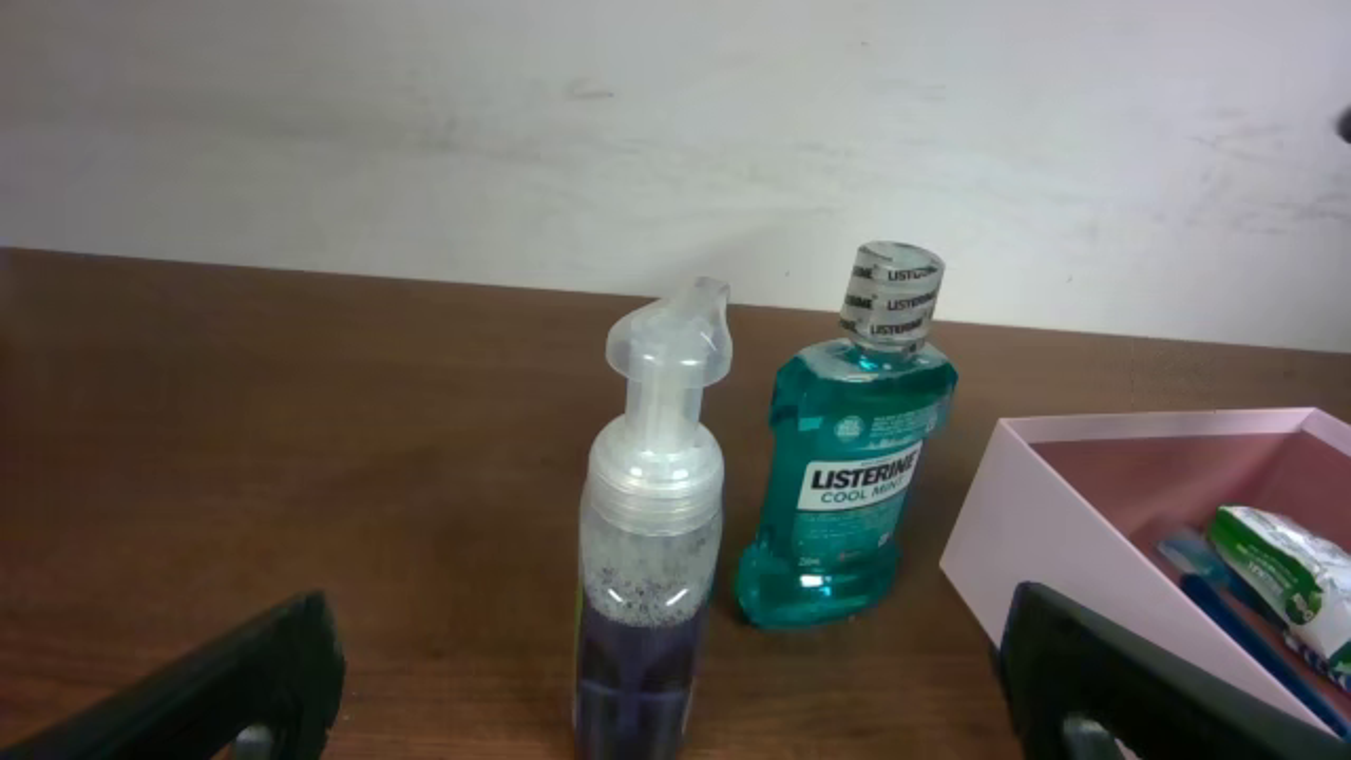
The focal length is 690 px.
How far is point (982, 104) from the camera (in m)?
0.551
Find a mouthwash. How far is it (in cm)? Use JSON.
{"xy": [849, 476], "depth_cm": 26.6}
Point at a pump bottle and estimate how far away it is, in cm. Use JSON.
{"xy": [642, 571], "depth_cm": 19.2}
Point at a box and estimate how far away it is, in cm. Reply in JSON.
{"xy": [1058, 507], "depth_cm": 26.9}
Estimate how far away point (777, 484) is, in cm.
28.1
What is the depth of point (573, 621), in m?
0.307
